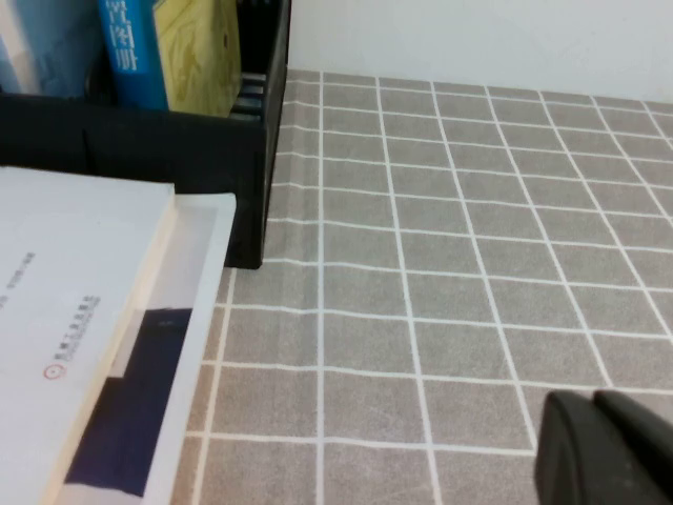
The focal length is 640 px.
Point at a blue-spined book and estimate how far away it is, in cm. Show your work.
Location: (127, 20)
Opposite edges: (110, 57), (158, 51)
Apparent size = √((158 - 110)² + (57 - 51)²) = 48 px
Physical size ≈ 2.3 cm
Depth = focal length × physical size / apparent size = 640 × 2.3 / 48 = 30.7 cm
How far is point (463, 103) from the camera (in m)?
0.55
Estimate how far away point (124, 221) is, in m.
0.30
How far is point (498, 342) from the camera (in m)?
0.34
